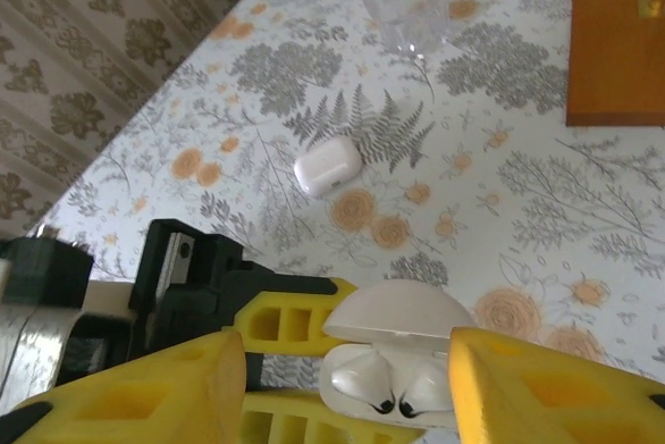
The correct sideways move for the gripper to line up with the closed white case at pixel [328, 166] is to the left.
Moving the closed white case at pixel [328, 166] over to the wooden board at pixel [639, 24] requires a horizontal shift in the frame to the right.
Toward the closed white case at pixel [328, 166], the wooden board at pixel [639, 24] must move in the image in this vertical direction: down.
